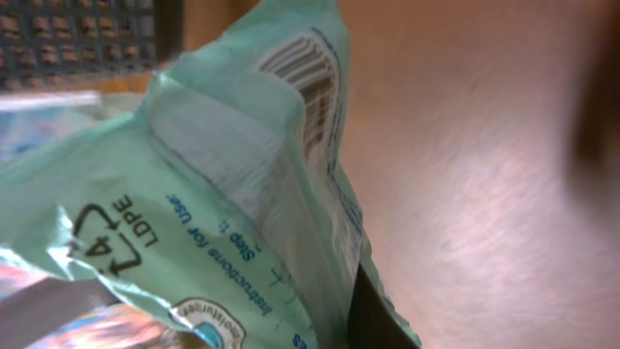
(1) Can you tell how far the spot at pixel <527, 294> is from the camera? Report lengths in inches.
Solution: 5.7in
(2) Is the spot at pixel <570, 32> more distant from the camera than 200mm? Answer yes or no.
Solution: No
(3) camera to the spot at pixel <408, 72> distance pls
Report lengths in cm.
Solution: 17.0cm
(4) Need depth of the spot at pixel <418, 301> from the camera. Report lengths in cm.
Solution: 20.0cm
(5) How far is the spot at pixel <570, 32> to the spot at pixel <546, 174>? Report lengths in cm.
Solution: 5.4cm
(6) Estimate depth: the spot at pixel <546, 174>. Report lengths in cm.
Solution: 12.8cm
